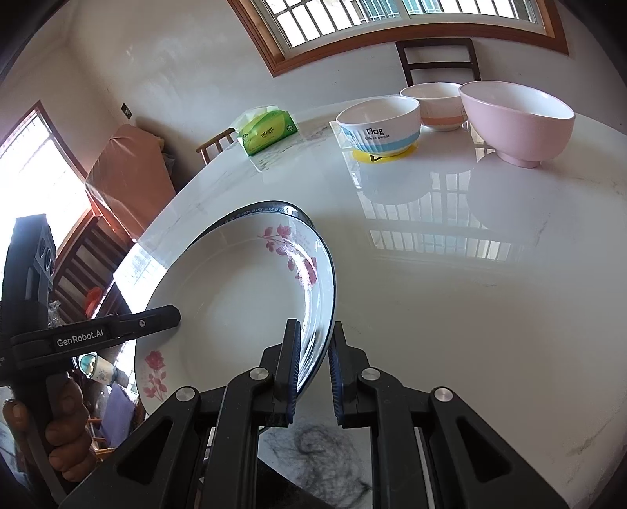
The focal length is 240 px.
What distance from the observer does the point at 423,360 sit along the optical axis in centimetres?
12.9

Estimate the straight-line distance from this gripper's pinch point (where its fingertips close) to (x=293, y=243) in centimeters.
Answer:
6.4

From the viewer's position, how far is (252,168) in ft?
1.47

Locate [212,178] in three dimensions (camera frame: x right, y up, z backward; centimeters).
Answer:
(-24.8, 21.7, -53.5)

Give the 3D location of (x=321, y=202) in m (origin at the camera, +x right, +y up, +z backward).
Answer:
(0.010, 0.074, -0.273)

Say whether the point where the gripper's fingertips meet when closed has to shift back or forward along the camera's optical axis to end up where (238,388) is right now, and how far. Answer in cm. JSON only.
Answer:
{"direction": "back", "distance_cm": 6.2}

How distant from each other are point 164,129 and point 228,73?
3.429 ft

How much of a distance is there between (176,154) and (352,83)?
1828 mm

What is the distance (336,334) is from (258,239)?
108 millimetres

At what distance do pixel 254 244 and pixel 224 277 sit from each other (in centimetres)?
3.6

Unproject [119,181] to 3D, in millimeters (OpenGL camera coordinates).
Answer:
(-1712, 751, -1527)

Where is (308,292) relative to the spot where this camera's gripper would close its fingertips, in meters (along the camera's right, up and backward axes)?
(-0.003, 0.021, -0.016)

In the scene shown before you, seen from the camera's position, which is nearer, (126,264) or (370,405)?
(370,405)

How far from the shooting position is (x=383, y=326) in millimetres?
155

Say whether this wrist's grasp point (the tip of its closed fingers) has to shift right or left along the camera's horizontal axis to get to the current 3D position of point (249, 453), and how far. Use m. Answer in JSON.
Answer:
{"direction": "left", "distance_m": 0.017}

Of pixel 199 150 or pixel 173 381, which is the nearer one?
pixel 173 381

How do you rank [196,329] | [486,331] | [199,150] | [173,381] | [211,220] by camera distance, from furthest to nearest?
[199,150]
[211,220]
[196,329]
[173,381]
[486,331]

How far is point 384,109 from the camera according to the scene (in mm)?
287

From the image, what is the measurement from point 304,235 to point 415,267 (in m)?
0.09

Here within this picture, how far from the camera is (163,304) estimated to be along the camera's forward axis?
0.578 ft

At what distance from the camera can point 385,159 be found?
281 mm

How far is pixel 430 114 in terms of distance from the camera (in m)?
0.25

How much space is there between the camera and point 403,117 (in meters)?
0.22

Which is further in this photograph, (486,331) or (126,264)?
(126,264)

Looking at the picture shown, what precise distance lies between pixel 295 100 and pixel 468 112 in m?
1.22

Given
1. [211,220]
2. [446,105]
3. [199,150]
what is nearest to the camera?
[446,105]

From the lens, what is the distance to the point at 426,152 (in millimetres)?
260
